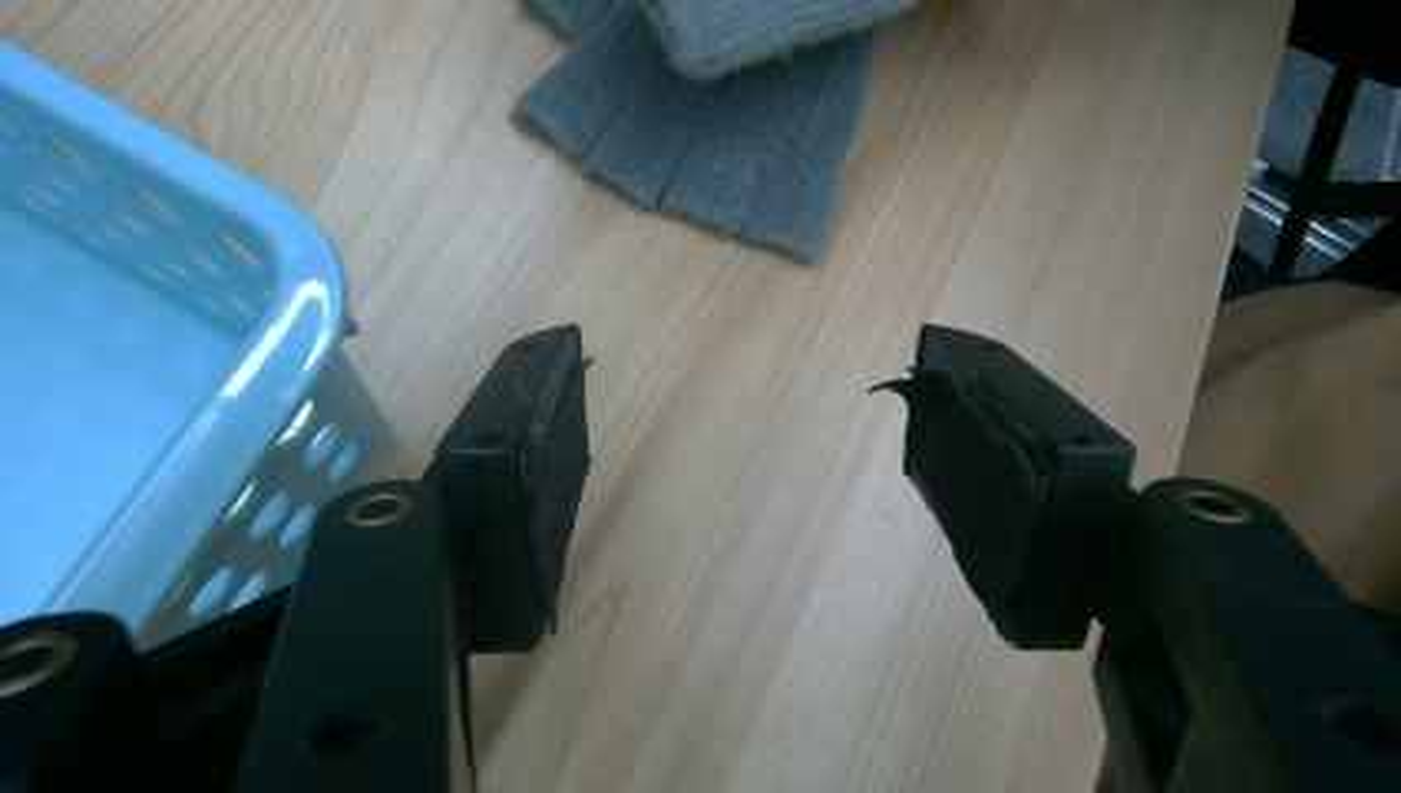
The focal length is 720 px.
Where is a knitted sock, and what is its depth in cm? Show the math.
Pixel: (721, 150)
Endpoints: (549, 70), (847, 147)
Apparent span = √((847 − 549)² + (147 − 70)²) = 308 px
Physical span ≈ 9.1 cm
Distance = focal length × physical span ÷ apparent span = 720 × 9.1 ÷ 308 = 21.3 cm
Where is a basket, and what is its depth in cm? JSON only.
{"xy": [193, 421], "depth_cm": 8.6}
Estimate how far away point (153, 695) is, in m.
0.064
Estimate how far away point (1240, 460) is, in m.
0.220
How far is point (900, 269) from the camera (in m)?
0.210
